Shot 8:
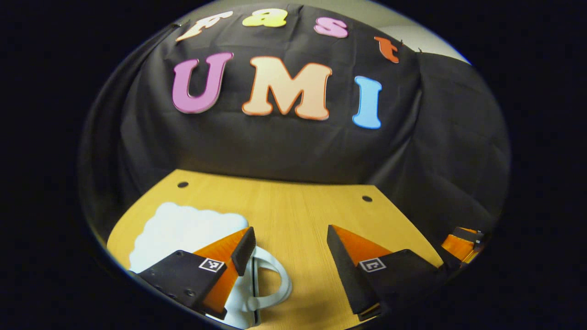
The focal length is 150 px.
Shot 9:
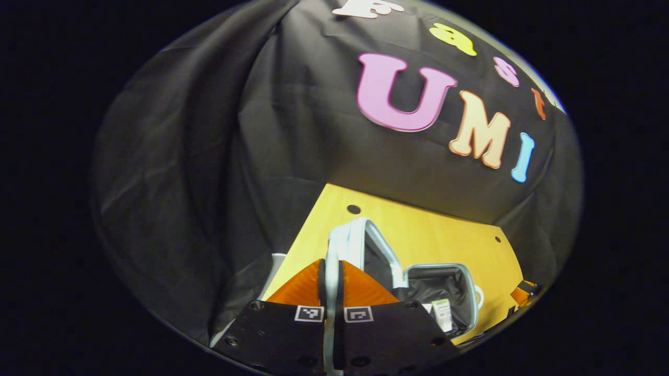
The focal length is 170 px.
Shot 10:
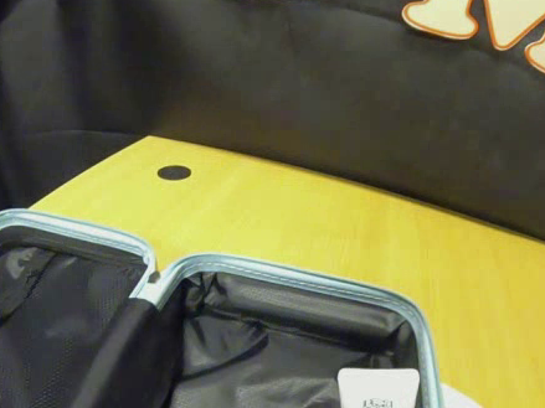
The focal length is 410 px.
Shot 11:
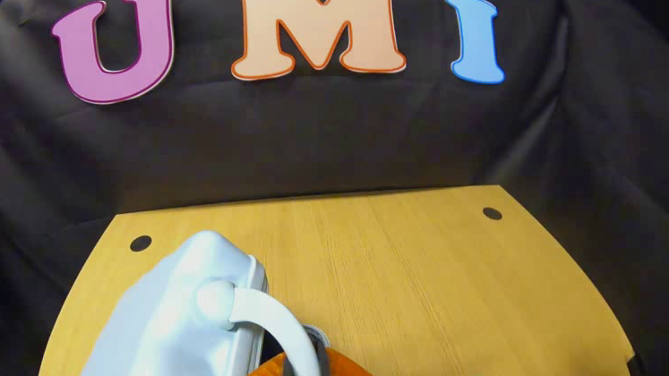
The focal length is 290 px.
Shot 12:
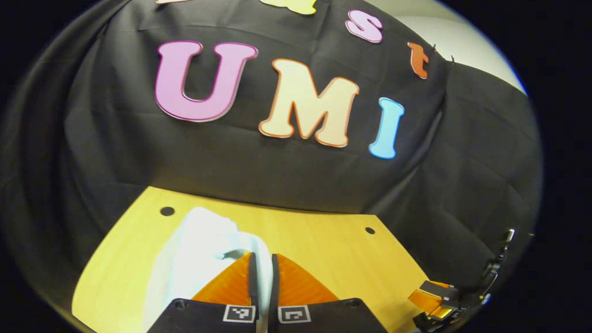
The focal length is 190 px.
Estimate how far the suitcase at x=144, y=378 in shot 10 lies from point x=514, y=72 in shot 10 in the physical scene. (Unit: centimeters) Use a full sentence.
The estimated distance from the suitcase at x=144, y=378 in shot 10 to point x=514, y=72 in shot 10 is 63.5 centimetres.
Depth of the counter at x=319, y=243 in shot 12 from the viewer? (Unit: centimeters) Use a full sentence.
Along the camera's viewing axis, the counter at x=319, y=243 in shot 12 is 57.1 centimetres out.
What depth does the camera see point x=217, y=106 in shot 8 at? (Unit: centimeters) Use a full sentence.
The distance between the lens and point x=217, y=106 in shot 8 is 46.4 centimetres.
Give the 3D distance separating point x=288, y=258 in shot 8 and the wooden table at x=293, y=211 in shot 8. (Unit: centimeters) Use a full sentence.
Point x=288, y=258 in shot 8 and the wooden table at x=293, y=211 in shot 8 sit about 19.8 centimetres from each other.
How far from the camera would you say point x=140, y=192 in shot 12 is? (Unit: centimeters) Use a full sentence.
From where the picture was taken, point x=140, y=192 in shot 12 is about 53.3 centimetres away.
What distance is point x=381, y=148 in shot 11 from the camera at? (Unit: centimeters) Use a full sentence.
The image puts point x=381, y=148 in shot 11 at a depth of 63.3 centimetres.
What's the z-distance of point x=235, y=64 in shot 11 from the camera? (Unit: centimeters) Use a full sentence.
The image puts point x=235, y=64 in shot 11 at a depth of 46.2 centimetres.
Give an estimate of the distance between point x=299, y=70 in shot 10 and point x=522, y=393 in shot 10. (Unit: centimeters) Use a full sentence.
As the crow flies, point x=299, y=70 in shot 10 to point x=522, y=393 in shot 10 is 57.6 centimetres.
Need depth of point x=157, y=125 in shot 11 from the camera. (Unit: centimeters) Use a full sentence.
Along the camera's viewing axis, point x=157, y=125 in shot 11 is 48.6 centimetres out.
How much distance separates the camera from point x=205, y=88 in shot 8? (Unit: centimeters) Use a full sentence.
Point x=205, y=88 in shot 8 appears at a camera distance of 41.2 centimetres.
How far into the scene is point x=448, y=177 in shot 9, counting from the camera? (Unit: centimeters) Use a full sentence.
The scene depth at point x=448, y=177 in shot 9 is 54.3 centimetres.
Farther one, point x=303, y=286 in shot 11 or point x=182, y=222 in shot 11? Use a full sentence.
Checking point x=303, y=286 in shot 11 against point x=182, y=222 in shot 11, the farther from the camera turns out to be point x=182, y=222 in shot 11.
